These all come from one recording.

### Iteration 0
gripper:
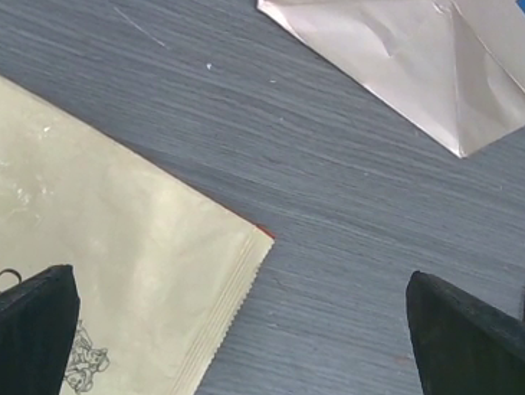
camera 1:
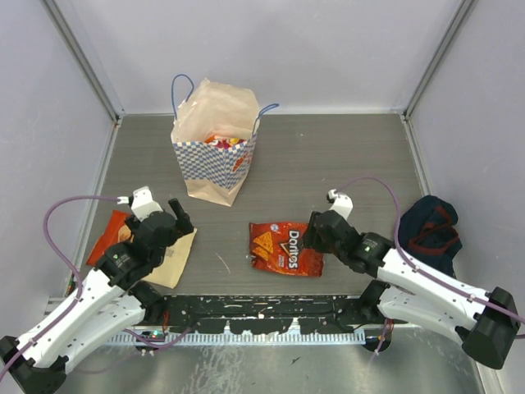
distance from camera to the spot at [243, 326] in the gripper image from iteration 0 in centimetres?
28.9

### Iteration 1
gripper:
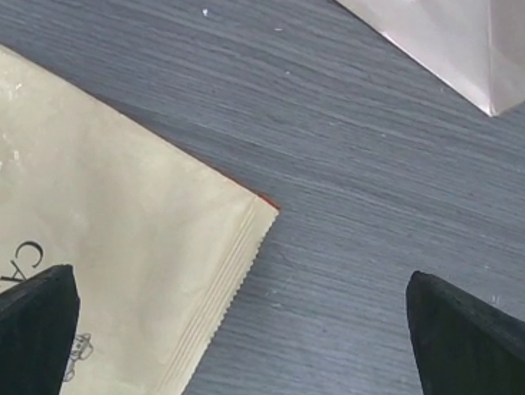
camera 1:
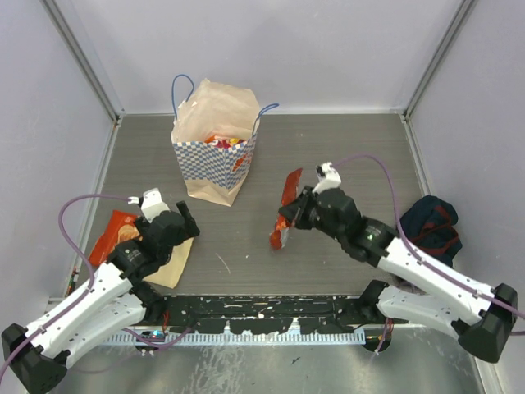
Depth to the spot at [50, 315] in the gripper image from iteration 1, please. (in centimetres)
12.6
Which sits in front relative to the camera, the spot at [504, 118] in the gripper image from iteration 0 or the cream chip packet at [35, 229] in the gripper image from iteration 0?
cream chip packet at [35, 229] in the gripper image from iteration 0
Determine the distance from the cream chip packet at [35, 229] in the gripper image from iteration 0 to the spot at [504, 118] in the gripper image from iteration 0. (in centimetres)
24.1
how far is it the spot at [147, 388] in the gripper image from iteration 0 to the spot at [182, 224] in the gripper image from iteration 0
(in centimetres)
8.0
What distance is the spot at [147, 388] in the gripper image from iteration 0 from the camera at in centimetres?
26.1
